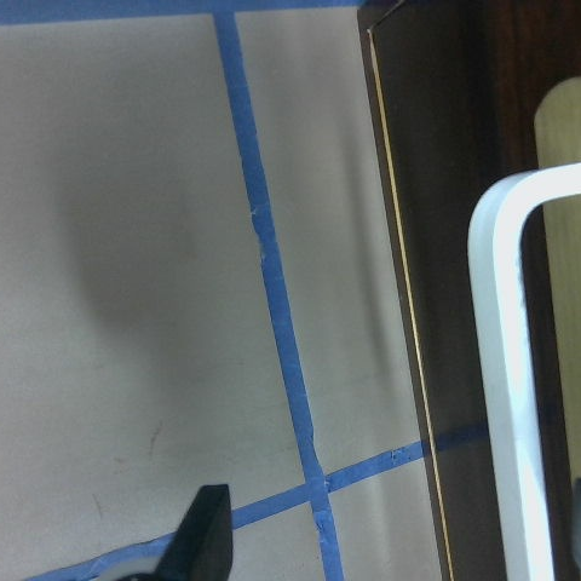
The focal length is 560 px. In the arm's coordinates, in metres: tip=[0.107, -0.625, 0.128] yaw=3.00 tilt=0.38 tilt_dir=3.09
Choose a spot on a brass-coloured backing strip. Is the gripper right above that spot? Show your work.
Brass-coloured backing strip: pixel (579, 118)
Going straight down, the gripper lands at: (286, 389)
Error right in the picture ≈ 0.038 m
Error up in the picture ≈ 0.101 m
Picture right, in the arm's axes = (cos(yaw), sin(yaw)) = (cos(3.00), sin(3.00)) = (-0.990, 0.141)
Picture up, in the arm's axes = (-sin(yaw), cos(yaw)) = (-0.141, -0.990)
Move = error right × picture right + error up × picture up = 0.038 × (-0.990, 0.141) + 0.101 × (-0.141, -0.990) = (-0.052, -0.095) m
Goal = tip + move = (0.107, -0.625) + (-0.052, -0.095) = (0.055, -0.720) m
Length of the move = √((-0.052)² + (-0.095)²) = 0.108 m
Lined up (within 0.02 m)? 0.108 ≥ 0.02, so no
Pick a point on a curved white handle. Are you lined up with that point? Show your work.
Curved white handle: pixel (506, 205)
Going straight down, the gripper lands at: (286, 389)
Error right in the picture ≈ 0.017 m
Error up in the picture ≈ 0.079 m
Picture right, in the arm's axes = (cos(yaw), sin(yaw)) = (cos(3.00), sin(3.00)) = (-0.990, 0.141)
Picture up, in the arm's axes = (-sin(yaw), cos(yaw)) = (-0.141, -0.990)
Move = error right × picture right + error up × picture up = 0.017 × (-0.990, 0.141) + 0.079 × (-0.141, -0.990) = (-0.028, -0.076) m
Goal = tip + move = (0.107, -0.625) + (-0.028, -0.076) = (0.079, -0.701) m
Length of the move = √((-0.028)² + (-0.076)²) = 0.081 m
Lined up (within 0.02 m)? 0.081 ≥ 0.02, so no
